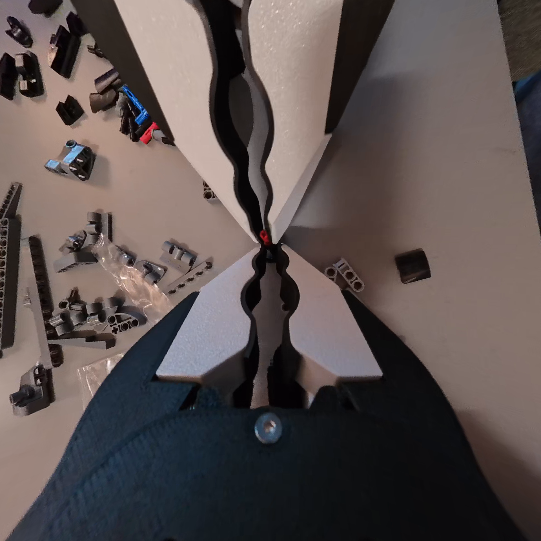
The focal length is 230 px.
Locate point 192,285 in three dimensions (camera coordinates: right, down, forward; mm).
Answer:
(-56, 10, 163)

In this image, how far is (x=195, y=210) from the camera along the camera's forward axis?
0.164m

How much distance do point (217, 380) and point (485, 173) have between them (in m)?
0.187

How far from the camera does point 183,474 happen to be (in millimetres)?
43

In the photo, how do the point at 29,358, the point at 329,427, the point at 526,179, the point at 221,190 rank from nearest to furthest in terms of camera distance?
1. the point at 329,427
2. the point at 221,190
3. the point at 526,179
4. the point at 29,358

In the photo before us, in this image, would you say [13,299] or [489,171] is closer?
[489,171]

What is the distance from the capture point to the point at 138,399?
0.058 meters

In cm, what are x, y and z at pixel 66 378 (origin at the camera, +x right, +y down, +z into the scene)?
(-15.8, 8.4, 17.6)

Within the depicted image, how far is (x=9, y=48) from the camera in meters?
0.188

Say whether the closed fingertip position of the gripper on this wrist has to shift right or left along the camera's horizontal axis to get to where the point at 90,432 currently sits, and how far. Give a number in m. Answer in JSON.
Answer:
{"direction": "left", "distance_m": 0.041}

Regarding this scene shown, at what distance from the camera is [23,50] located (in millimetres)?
186

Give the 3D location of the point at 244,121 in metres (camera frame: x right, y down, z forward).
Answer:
(-0.013, -0.077, 0.117)

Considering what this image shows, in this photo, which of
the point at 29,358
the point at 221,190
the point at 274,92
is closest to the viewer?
the point at 274,92

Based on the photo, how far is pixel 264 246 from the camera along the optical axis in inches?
5.33

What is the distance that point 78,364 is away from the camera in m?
0.175

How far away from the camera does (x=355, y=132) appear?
0.490 feet

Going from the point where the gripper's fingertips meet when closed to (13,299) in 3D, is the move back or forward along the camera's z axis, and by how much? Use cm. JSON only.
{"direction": "forward", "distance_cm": 3.0}

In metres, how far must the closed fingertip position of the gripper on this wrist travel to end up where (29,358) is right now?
0.212

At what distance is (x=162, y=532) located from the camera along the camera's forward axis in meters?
0.037

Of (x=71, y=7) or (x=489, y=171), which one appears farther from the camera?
(x=71, y=7)

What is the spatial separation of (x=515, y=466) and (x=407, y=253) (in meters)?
0.138

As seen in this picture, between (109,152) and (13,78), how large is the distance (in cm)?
10.8

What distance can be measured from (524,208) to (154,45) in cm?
20.0

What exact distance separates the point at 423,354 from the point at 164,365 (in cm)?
14.9

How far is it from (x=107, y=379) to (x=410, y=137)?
0.639ft

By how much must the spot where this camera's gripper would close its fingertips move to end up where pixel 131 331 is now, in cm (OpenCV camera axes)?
(-10.4, 6.1, 1.8)
